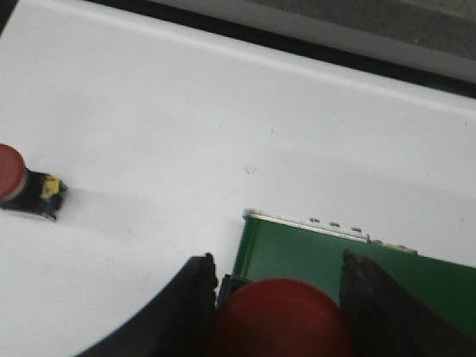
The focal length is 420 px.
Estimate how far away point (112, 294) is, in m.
0.31
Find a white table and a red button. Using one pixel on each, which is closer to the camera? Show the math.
White table: at (259, 111), depth ≈ 36.4 cm
Red button: at (18, 181), depth ≈ 25.3 cm
Depths: 25.3 < 36.4
Closer: red button
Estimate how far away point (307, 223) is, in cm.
27.0
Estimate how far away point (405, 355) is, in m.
0.07
